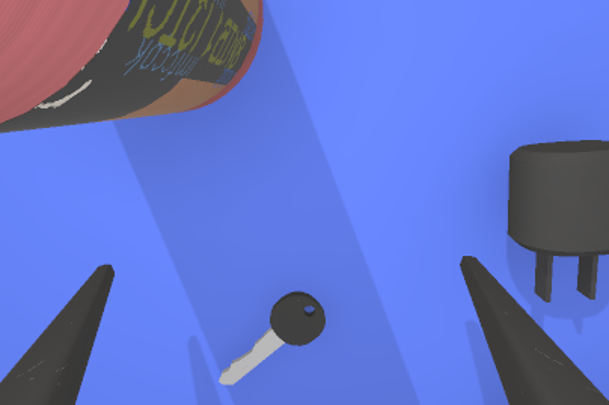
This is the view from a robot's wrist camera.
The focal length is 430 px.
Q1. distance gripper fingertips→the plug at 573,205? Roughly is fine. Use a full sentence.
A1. The plug at 573,205 is located 8 centimetres from the end effector's fingertips.

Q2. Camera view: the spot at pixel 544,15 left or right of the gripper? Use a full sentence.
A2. With respect to the fingers, the spot at pixel 544,15 is located on the right.

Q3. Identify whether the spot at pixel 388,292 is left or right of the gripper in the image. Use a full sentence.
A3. The spot at pixel 388,292 lies to the gripper's right.

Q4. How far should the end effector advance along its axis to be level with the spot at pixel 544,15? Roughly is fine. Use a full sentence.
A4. Projected onto the approach axis, the distance from the fingertips to the spot at pixel 544,15 comes to 5 centimetres.

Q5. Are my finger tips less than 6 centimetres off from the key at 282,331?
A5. Yes.

